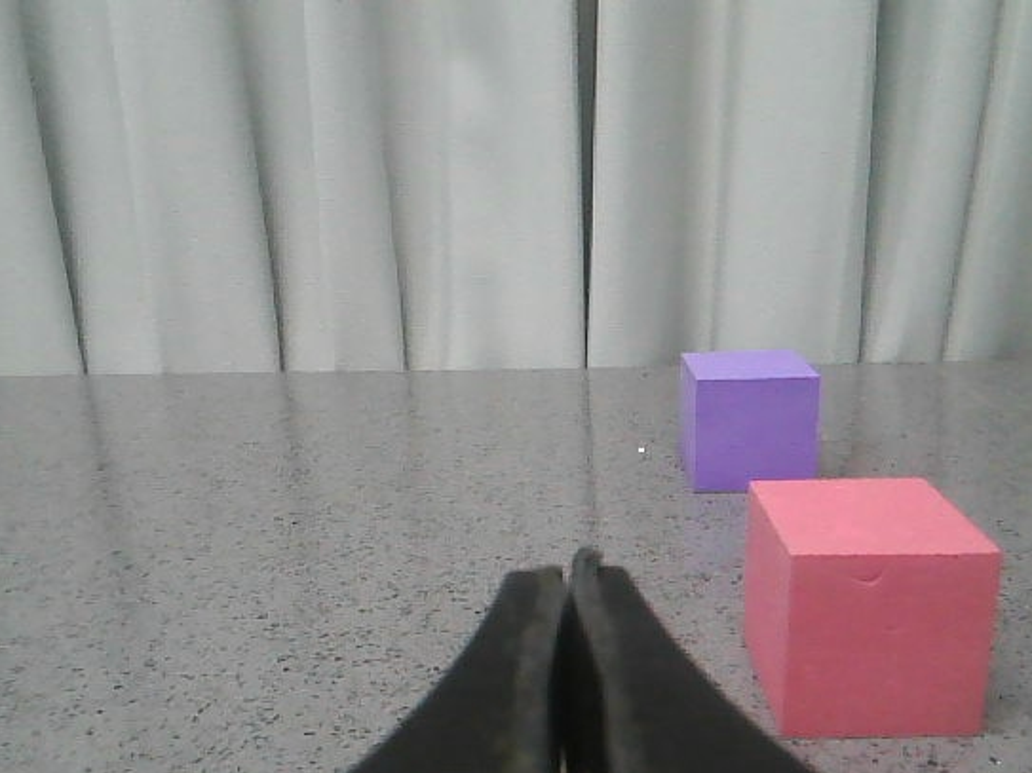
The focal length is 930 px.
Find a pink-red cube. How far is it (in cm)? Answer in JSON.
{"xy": [869, 601], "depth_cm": 26.7}
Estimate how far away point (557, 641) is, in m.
0.100
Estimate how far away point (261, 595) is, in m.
0.377
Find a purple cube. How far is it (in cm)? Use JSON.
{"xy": [749, 418], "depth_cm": 45.9}
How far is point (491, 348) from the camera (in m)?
0.736
